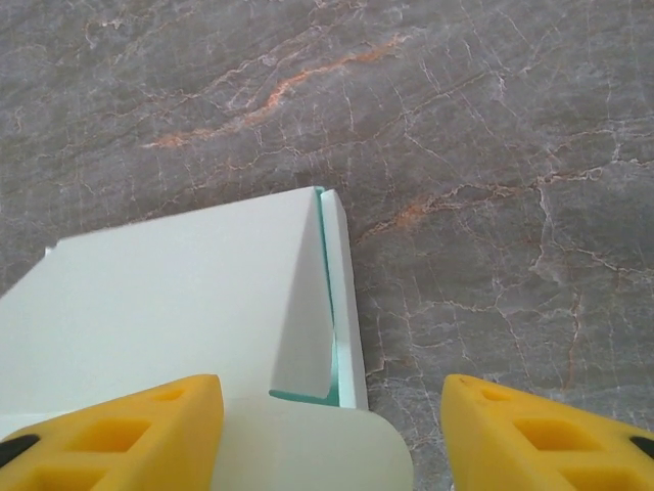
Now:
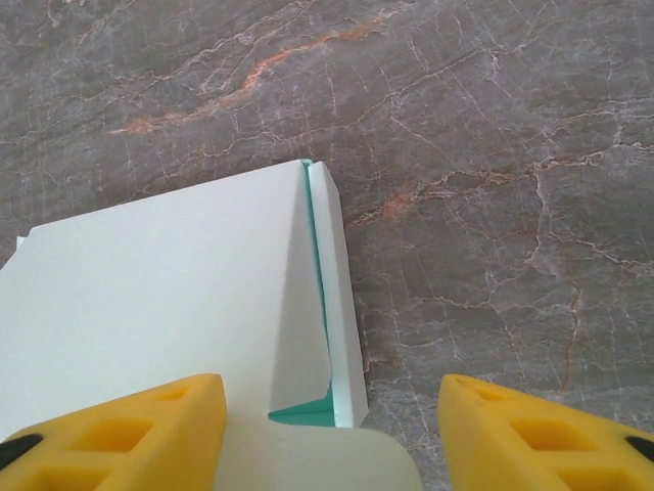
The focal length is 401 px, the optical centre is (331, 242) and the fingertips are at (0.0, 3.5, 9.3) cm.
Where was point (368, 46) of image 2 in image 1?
[383, 68]
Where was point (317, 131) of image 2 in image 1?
[335, 146]
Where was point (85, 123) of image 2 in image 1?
[119, 137]
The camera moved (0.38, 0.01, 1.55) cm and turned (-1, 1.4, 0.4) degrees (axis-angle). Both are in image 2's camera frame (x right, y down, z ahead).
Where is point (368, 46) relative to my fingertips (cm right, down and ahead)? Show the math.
Match in image 1: (383, 68)
Lens distortion: small
With the camera's turn undone = (383, 68) rotated by (1, -1.4, -0.4) degrees = (372, 60)
Parallax in y = 60 - 46 = 14 px
Pixels from centre = 60 - 242 = -182 px
Depth = (focal length × move down - pixels from centre × move ahead) / parallax = (401 × 0.01 - (-182) × 1.55) / 14 = (4.01 - (-282.1)) / 14 = 286.11 / 14 = 20.4 cm
Right of the camera = (x - centre x) × depth / focal length = (368 - 331) × 20.4 / 401 = 1.9 cm
Down from the camera = (y - centre y) × depth / focal length = (46 - 242) × 20.4 / 401 = -10.0 cm
Offset = (right, down, depth) - fingertips = (1.9, -10.0, 20.4) - (0.0, 3.5, 9.3) = (1.9, -13.5, 11.1) cm
Between the fingers? no
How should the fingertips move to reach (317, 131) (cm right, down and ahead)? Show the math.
Match in image 1: (335, 146)
Lens distortion: small
With the camera's turn undone = (335, 146) rotated by (1, -1.4, -0.4) degrees = (324, 139)
Parallax in y = 139 - 131 = 8 px, too small to triangulate
Depth by eye ≈ 20.8 cm
Right of the camera = (x - centre x) × depth / focal length = (317 - 331) × 20.8 / 401 = -0.7 cm
Down from the camera = (y - centre y) × depth / focal length = (131 - 242) × 20.8 / 401 = -5.8 cm
Offset = (right, down, depth) - fingertips = (-0.7, -5.8, 20.8) - (0.0, 3.5, 9.3) = (-0.7, -9.3, 11.5) cm
Between the fingers? no
